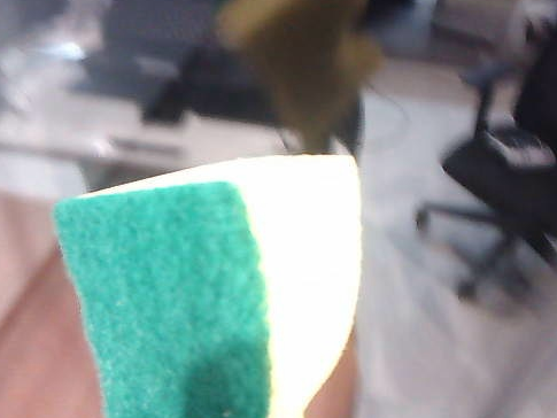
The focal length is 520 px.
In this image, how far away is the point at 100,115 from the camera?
1025mm

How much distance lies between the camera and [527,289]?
1.79 m

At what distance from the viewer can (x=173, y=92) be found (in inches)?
39.99

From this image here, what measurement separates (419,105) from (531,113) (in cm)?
118.8

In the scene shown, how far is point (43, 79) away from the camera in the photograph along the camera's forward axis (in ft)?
3.43

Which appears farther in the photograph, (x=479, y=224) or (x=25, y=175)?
(x=479, y=224)

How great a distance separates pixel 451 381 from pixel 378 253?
544mm

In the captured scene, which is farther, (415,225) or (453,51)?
(453,51)

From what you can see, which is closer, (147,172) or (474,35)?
(147,172)

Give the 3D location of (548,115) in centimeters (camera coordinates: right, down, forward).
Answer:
(84.9, -29.5, 160.7)

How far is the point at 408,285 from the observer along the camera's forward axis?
1.77 metres

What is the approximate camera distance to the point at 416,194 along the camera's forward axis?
2188 mm

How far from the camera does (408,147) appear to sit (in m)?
2.48

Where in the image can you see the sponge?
(216,320)

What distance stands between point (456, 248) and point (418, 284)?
10.50 inches

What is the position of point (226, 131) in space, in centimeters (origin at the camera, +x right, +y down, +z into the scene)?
(-9.9, -15.0, 101.5)

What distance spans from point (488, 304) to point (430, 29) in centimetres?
271.7

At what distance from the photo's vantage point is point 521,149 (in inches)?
64.08
